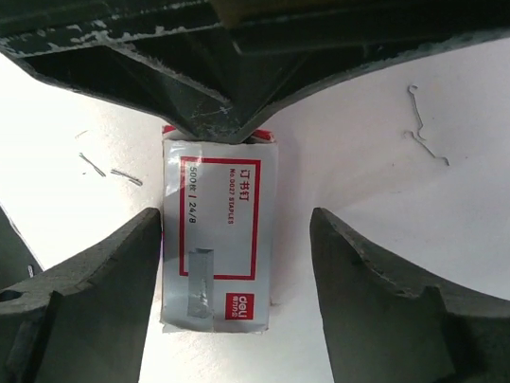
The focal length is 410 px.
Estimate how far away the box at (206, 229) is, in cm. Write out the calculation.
True size: about 3.7 cm
Endpoints: (163, 228), (272, 231)
Size in pixels = sqrt((272 - 163)^2 + (231 - 228)^2) = 109 px
Distance = focal length * true size / size in pixels = 410 * 3.7 / 109 = 13.9 cm
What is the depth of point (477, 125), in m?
0.153
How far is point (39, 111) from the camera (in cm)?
14.6
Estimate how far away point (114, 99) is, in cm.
9.3
